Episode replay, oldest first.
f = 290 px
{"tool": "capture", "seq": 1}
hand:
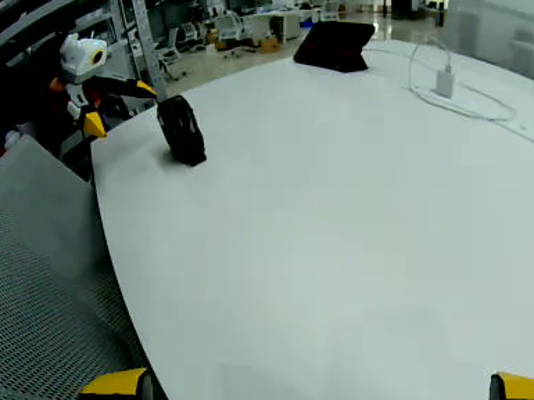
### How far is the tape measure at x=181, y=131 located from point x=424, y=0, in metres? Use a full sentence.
From the tape measure at x=181, y=131 to point x=424, y=0 it is 6.401 m.

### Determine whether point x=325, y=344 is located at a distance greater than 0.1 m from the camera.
Yep

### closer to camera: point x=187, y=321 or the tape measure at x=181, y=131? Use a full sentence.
In the depth comparison of point x=187, y=321 and the tape measure at x=181, y=131, the closer one is point x=187, y=321.

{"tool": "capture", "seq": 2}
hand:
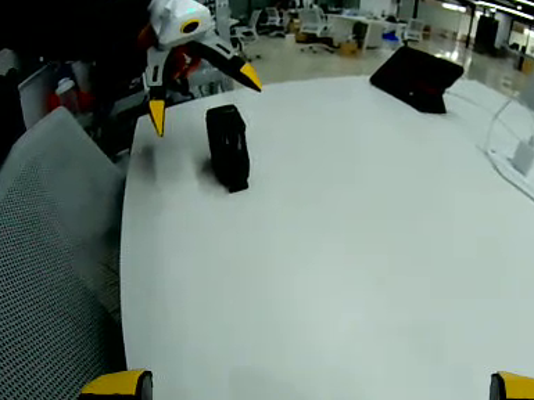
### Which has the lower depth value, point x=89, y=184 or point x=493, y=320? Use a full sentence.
Of point x=89, y=184 and point x=493, y=320, nearest the camera position is point x=493, y=320.

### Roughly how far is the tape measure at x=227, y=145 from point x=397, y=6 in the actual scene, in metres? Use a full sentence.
Taking depth into account, the tape measure at x=227, y=145 and point x=397, y=6 are 5.834 m apart.

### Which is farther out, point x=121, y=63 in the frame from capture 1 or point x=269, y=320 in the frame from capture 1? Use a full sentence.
Of point x=121, y=63 in the frame from capture 1 and point x=269, y=320 in the frame from capture 1, the more distant from the viewpoint is point x=121, y=63 in the frame from capture 1.

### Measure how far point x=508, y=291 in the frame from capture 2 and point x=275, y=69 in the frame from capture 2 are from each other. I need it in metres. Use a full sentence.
Taking depth into account, point x=508, y=291 in the frame from capture 2 and point x=275, y=69 in the frame from capture 2 are 3.410 m apart.

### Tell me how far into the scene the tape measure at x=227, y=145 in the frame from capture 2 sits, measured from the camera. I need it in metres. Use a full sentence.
Along the camera's viewing axis, the tape measure at x=227, y=145 in the frame from capture 2 is 0.361 m out.

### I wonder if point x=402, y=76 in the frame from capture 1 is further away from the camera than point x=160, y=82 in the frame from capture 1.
Nope

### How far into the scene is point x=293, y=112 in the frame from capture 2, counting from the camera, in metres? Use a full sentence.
In camera coordinates, point x=293, y=112 in the frame from capture 2 has a depth of 0.515 m.

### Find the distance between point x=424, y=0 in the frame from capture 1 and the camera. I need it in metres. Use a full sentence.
The range from the camera to point x=424, y=0 in the frame from capture 1 is 4.311 m.

